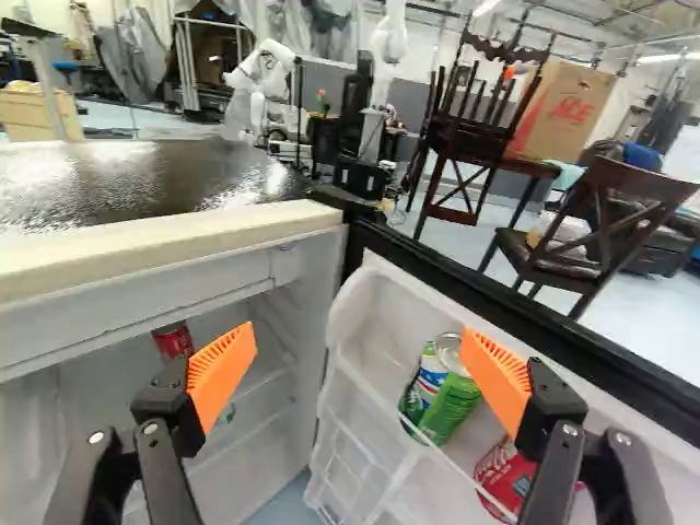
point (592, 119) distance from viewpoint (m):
1.901
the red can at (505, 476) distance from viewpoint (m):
0.226
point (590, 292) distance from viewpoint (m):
1.220
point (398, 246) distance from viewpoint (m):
0.297
